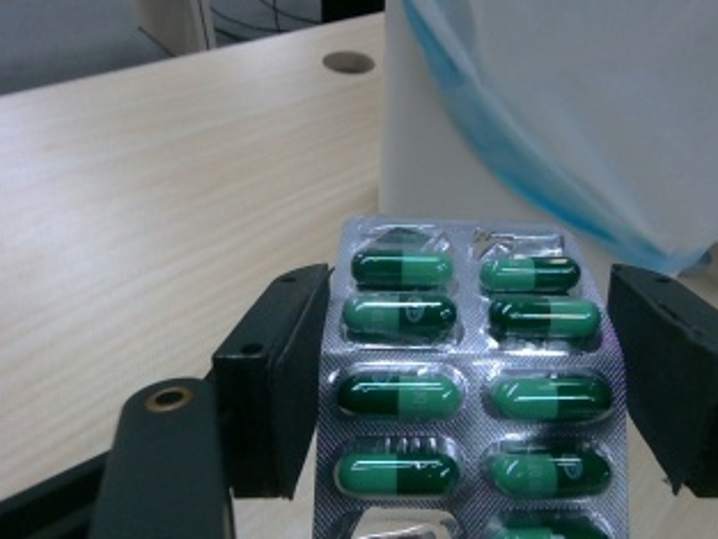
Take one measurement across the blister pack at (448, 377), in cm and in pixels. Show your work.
Real size ≈ 5.5 cm
Edges: (320, 377), (622, 377)
Apparent size = 622 - 320 = 302 px
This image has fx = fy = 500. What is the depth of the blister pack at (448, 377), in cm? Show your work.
Distance = focal length × real size / apparent size = 500 × 5.5 / 302 = 9.1 cm
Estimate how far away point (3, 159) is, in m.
0.314
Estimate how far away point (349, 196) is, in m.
0.334
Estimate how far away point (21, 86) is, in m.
1.559
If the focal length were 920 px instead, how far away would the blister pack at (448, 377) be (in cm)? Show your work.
Distance = focal length × real size / apparent size = 920 × 5.5 / 302 = 16.8 cm
